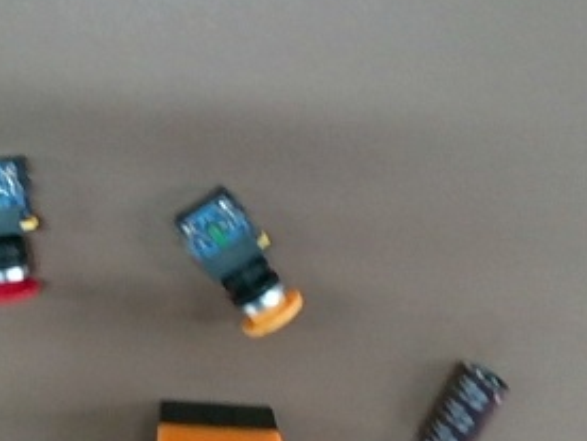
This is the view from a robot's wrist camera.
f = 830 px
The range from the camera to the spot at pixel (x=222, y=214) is 17.4 inches.
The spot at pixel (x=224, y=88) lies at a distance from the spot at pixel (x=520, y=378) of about 10.0 inches.
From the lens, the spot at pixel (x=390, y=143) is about 18.5 inches away.
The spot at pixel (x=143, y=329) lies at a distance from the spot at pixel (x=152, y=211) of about 2.8 inches.
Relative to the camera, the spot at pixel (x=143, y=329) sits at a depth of 18.9 inches.
